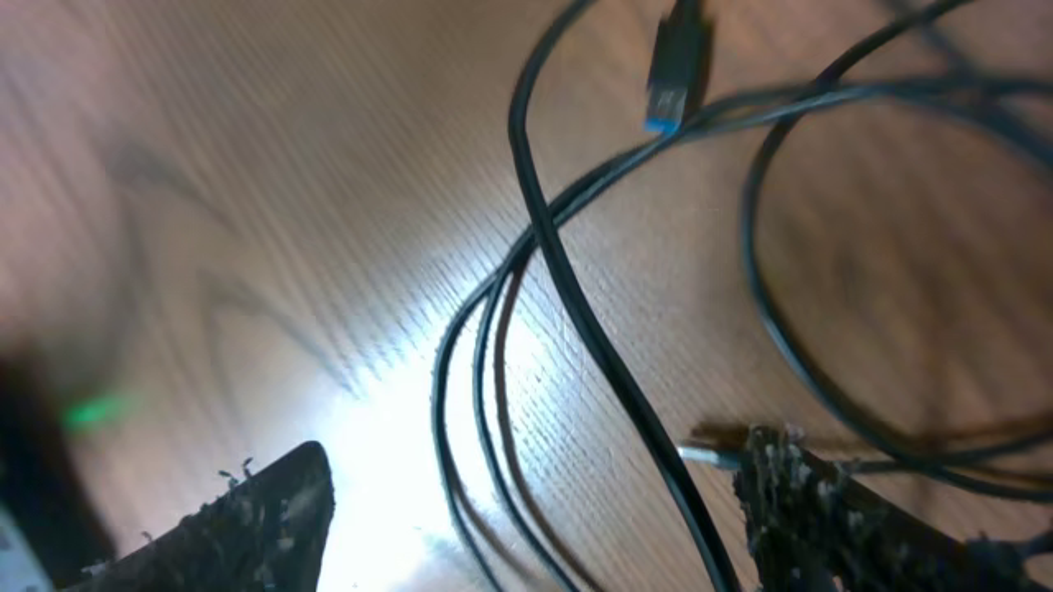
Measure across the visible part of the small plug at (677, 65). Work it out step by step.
Physical size ≈ 2.1 cm
Edge pixels: (652, 62), (707, 70)
Size in the image = √((707 - 652)² + (70 - 62)²) = 56 px
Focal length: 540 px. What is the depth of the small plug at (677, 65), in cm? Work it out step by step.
Depth = focal length × physical size / size in the image = 540 × 2.1 / 56 = 20.2 cm
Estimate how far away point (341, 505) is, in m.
0.256
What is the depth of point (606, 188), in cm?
20.7
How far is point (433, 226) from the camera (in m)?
0.230
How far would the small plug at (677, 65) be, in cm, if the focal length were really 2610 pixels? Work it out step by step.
Depth = focal length × physical size / size in the image = 2610 × 2.1 / 56 = 97.9 cm
